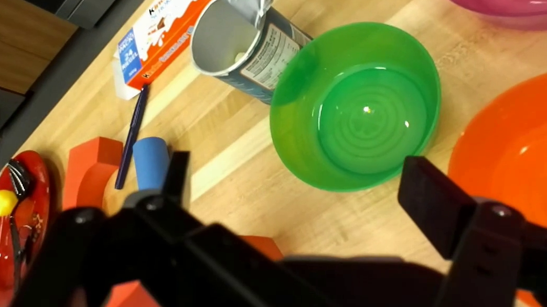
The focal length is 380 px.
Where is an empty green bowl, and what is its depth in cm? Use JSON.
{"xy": [356, 112], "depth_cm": 30.3}
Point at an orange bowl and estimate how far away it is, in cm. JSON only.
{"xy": [514, 143], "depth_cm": 22.5}
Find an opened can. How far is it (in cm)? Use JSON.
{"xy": [268, 55], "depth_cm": 29.2}
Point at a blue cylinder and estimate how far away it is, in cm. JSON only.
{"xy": [150, 162], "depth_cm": 40.8}
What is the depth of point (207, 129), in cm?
41.4
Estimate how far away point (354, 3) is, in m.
0.34
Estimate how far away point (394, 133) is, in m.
0.28
